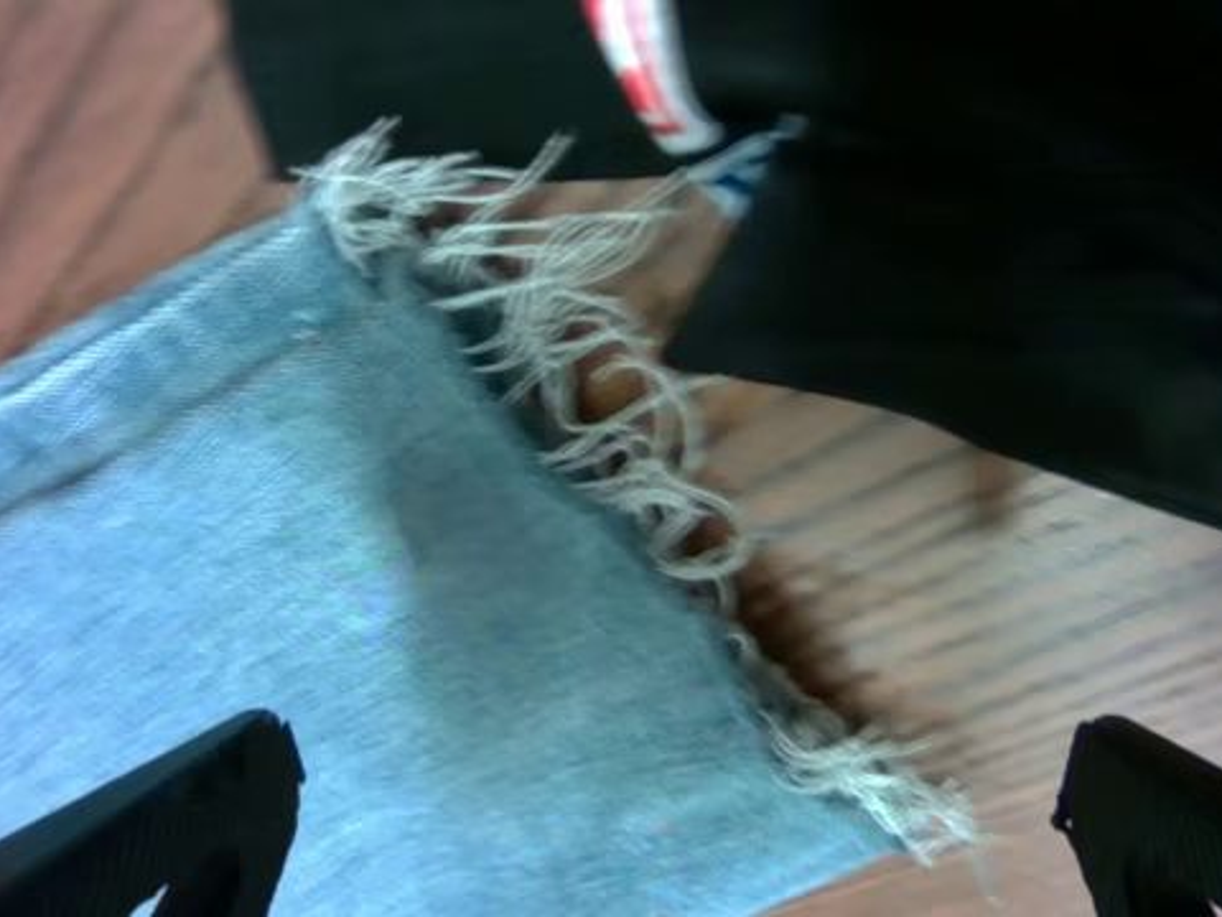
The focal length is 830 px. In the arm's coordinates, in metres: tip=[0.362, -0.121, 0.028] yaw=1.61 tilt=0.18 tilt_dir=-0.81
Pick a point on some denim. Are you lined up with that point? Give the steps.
Denim: pixel (232, 513)
Where the gripper would land: (711, 567)
Gap right in the image ≈ -0.080 m
Gap up in the image ≈ 0.000 m
Image right, in the arm's axes = (cos(yaw), sin(yaw)) = (cos(1.61), sin(1.61)) = (-0.039, 0.999)
Image up, in the arm's axes = (-sin(yaw), cos(yaw)) = (-0.999, -0.039)
Move = gap right × image right + gap up × image up = -0.080 × (-0.039, 0.999) + 0.000 × (-0.999, -0.039) = (0.003, -0.080) m
Target = tip + move = (0.362, -0.121) + (0.003, -0.080) = (0.365, -0.201) m
Distance to move = √(0.003² + (-0.080)²) = 0.080 m
Lined up (within 0.02 m)? 0.080 ≥ 0.02, so no
